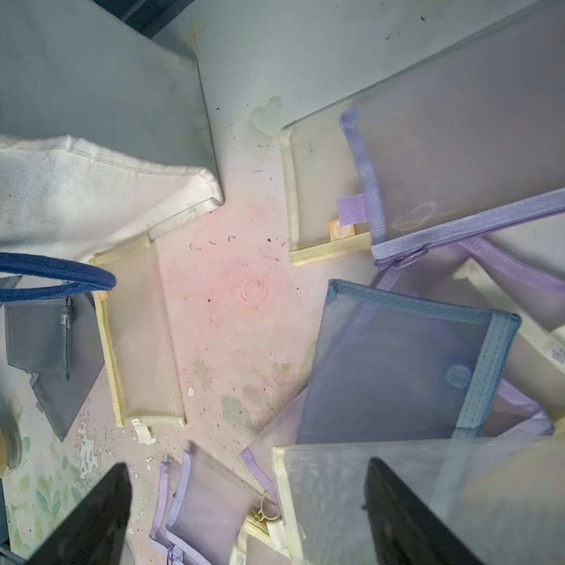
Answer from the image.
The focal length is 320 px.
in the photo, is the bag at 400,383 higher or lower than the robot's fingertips The bag at 400,383 is higher in the photo.
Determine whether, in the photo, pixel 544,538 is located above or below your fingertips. Pixel 544,538 appears below the fingertips in the photo.
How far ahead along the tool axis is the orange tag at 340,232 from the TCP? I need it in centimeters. 20.6 centimeters.
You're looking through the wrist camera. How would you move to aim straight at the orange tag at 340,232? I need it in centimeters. Translate 8.6 centimeters right and 0.8 centimeters up.
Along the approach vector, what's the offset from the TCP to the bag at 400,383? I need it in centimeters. Something like 12.1 centimeters.
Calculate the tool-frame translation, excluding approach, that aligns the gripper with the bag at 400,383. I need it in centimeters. Move the gripper 11.7 centimeters right and 7.3 centimeters down.
